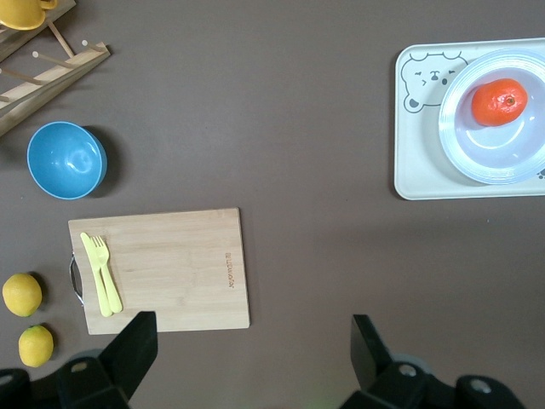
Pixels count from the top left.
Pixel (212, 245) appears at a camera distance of 0.62 meters.
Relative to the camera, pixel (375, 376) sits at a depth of 0.11 meters.
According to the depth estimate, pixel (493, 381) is 0.10 meters from the camera.
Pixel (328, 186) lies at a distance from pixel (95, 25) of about 0.51 meters.
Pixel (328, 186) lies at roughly 0.61 meters from the camera.
